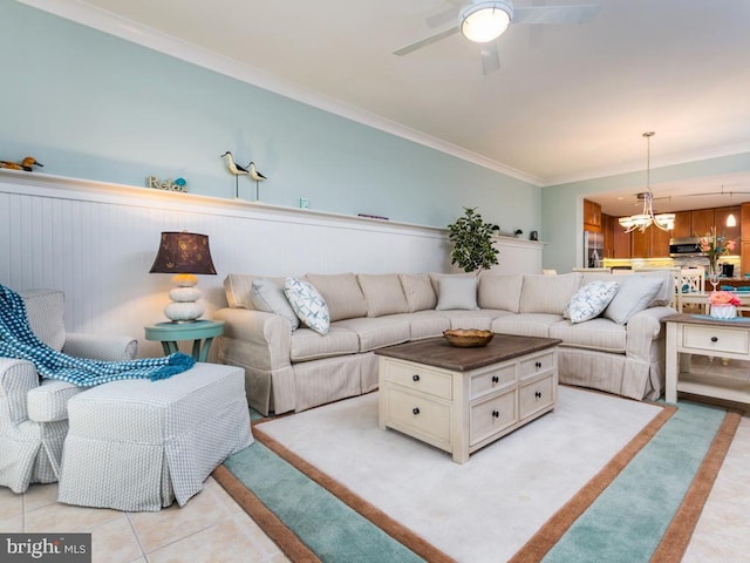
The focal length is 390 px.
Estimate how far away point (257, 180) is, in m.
3.373
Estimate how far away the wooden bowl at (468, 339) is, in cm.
222.9
